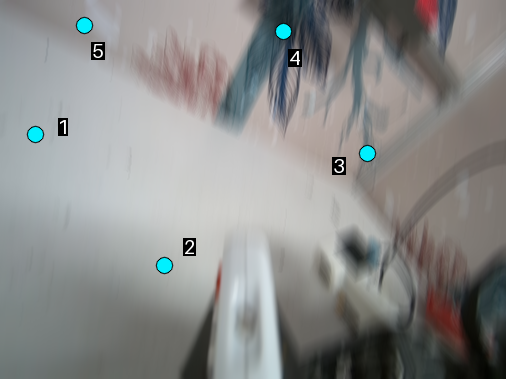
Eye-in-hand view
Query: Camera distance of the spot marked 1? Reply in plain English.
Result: Maybe 22.6 centimeters.
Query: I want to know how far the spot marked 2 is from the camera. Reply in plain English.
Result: The depth is 21.9 centimeters.
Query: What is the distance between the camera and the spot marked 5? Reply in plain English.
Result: Roughly 39.8 centimeters.
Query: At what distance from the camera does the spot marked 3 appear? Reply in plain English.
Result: It's about 85.6 centimeters away.
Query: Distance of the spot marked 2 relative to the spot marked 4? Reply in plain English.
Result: Around 53.9 centimeters, point to point.
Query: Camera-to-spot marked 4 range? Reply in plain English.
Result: Approximately 51.1 centimeters.
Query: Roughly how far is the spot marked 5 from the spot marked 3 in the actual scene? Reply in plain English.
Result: Roughly 90.5 centimeters in a straight line.
